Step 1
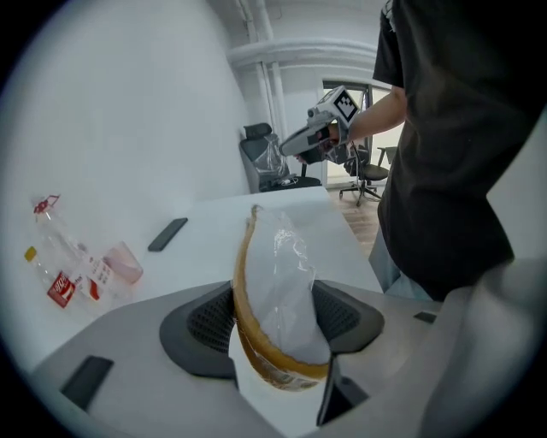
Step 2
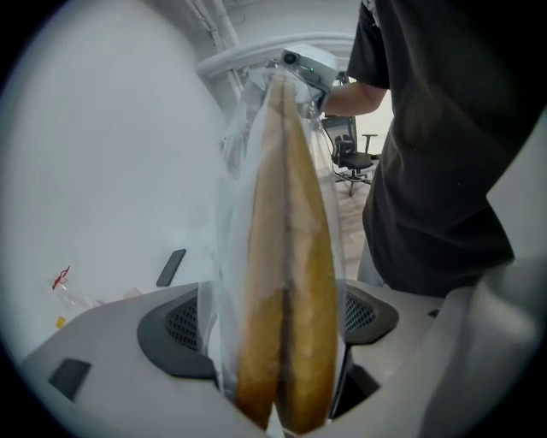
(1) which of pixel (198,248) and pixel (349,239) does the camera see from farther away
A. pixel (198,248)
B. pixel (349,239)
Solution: B
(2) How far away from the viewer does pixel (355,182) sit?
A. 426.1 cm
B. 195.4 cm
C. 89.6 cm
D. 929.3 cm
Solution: B
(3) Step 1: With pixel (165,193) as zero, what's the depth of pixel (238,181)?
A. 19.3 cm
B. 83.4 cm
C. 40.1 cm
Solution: B
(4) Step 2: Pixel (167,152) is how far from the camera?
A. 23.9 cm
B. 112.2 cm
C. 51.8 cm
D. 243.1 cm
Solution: C
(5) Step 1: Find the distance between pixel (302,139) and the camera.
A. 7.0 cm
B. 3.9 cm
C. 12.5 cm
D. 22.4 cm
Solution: D
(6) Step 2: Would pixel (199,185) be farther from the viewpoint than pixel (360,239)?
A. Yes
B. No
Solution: B
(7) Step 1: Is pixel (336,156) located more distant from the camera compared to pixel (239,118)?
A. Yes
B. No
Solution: B
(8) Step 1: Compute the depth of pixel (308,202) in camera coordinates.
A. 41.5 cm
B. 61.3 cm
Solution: A
